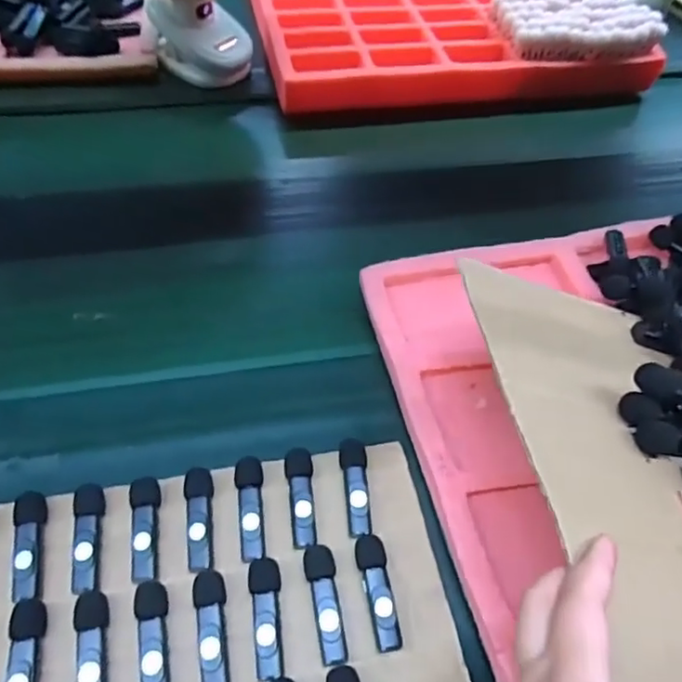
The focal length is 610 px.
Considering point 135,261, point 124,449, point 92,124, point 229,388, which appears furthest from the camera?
point 92,124

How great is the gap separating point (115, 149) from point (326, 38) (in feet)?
1.311

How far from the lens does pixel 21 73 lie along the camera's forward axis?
70.9cm

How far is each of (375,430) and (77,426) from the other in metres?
0.221

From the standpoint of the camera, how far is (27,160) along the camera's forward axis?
834mm

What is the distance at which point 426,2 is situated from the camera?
0.795 metres

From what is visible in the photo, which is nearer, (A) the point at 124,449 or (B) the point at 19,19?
(A) the point at 124,449

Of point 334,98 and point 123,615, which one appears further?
point 334,98

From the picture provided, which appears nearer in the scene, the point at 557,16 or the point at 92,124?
the point at 557,16

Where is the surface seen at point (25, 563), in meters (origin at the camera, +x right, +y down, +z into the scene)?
(-0.191, 0.134, 0.372)

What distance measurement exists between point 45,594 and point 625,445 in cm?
35.4

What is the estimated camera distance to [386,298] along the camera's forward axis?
50.2 centimetres

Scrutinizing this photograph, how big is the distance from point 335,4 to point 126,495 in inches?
26.03

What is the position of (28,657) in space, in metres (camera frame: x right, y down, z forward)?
(-0.174, 0.176, 0.345)

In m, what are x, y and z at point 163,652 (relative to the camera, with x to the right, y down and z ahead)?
(-0.102, 0.177, 0.353)

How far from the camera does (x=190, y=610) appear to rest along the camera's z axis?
14.76 inches

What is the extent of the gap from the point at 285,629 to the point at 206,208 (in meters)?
0.578

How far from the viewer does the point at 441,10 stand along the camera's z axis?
78.8cm

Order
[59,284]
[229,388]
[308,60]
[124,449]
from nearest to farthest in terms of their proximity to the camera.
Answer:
[124,449] < [229,388] < [59,284] < [308,60]

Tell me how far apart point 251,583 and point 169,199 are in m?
0.534

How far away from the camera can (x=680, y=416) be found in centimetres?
36.5

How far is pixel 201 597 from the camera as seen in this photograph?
0.371 meters

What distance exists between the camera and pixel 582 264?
53.6 cm
